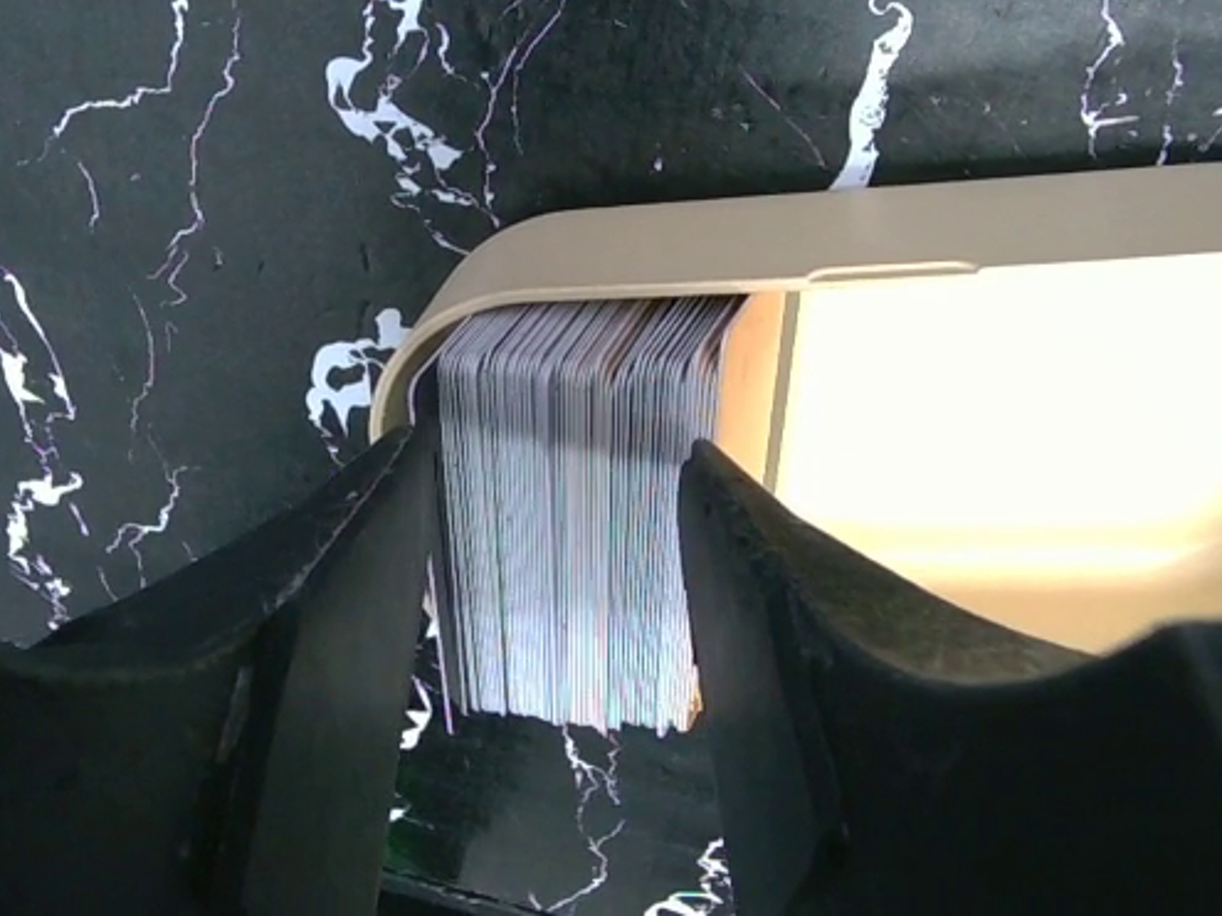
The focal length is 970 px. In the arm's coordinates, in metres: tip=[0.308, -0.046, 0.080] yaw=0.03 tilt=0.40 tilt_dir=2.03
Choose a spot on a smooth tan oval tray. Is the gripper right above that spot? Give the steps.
Smooth tan oval tray: at (1072, 398)
Spot straight below the gripper: (563, 423)
Gap right in the picture ≈ 0.095 m
Gap up in the picture ≈ -0.016 m, after correcting for the viewing angle (in raw pixels, the point is above the landing spot)
Picture right, in the arm's axes = (cos(yaw), sin(yaw)) = (cos(0.03), sin(0.03)) = (1.000, 0.030)
Picture up, in the arm's axes = (-sin(yaw), cos(yaw)) = (-0.030, 1.000)
Move = gap right * picture right + gap up * picture up = 0.095 * (1.000, 0.030) + (-0.016) * (-0.030, 1.000) = (0.095, -0.013) m
Goal = tip + move = (0.308, -0.046) + (0.095, -0.013) = (0.403, -0.059) m
Distance to move = sqrt(0.095^2 + (-0.013)^2) = 0.096 m
Lined up (within 0.02 m)? 0.096 >= 0.02, so no
